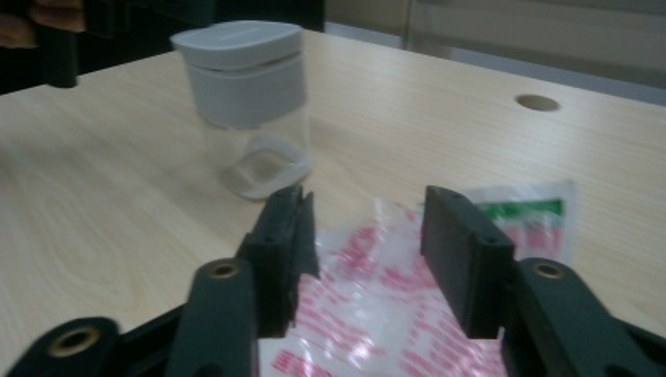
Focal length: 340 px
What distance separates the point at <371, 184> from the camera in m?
0.290
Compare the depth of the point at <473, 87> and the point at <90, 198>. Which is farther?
point at <473, 87>
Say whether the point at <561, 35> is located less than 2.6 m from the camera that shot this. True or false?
True
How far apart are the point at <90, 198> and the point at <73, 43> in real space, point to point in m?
0.125
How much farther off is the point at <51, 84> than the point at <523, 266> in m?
0.212
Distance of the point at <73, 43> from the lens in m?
0.270
